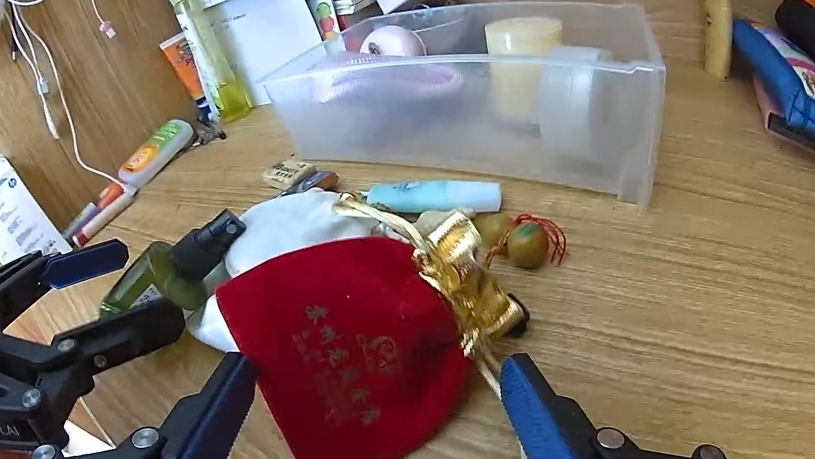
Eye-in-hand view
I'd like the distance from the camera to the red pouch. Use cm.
11.2 cm
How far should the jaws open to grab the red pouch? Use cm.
6.2 cm
